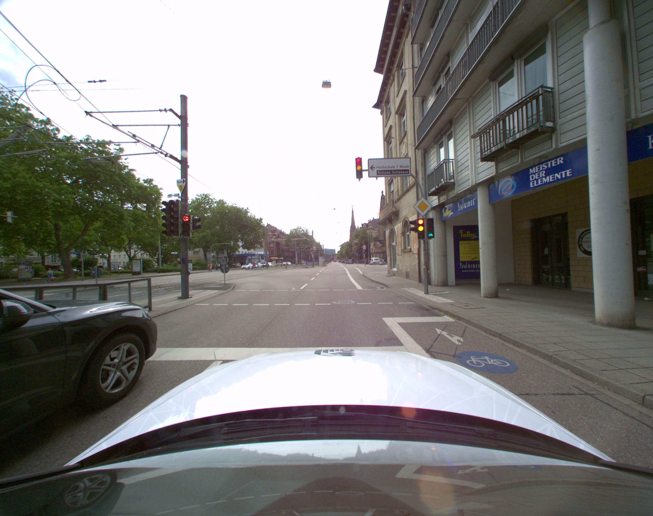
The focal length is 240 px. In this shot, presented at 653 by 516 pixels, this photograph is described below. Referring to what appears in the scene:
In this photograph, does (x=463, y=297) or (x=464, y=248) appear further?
(x=464, y=248)

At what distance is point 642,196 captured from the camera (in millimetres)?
7322

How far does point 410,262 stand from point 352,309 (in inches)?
363

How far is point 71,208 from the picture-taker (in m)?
26.7

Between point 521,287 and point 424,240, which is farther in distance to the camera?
point 424,240

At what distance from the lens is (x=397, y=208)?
1762 centimetres

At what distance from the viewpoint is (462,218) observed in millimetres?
12210

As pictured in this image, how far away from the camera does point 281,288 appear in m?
12.8

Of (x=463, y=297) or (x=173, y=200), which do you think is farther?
(x=173, y=200)

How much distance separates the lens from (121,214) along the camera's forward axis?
2956 cm

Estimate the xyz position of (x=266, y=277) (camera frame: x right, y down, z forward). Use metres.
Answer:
(-5.95, 1.87, 22.51)

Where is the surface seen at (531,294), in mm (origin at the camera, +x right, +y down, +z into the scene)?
(6950, 1312, 8463)

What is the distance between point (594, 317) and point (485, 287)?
3.53 metres

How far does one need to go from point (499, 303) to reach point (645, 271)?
5.17m

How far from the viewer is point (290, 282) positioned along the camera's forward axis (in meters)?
16.5

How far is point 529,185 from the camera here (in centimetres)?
670

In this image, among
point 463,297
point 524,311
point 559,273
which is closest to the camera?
point 524,311

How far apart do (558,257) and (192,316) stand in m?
14.2

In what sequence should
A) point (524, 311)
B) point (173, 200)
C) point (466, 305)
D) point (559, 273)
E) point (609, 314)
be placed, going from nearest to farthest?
1. point (609, 314)
2. point (524, 311)
3. point (466, 305)
4. point (173, 200)
5. point (559, 273)

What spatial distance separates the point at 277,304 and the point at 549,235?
38.3 feet

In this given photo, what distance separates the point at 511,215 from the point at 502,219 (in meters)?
0.49

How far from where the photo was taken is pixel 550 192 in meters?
9.98

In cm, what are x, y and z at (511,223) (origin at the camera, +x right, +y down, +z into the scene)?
(893, -160, 1211)
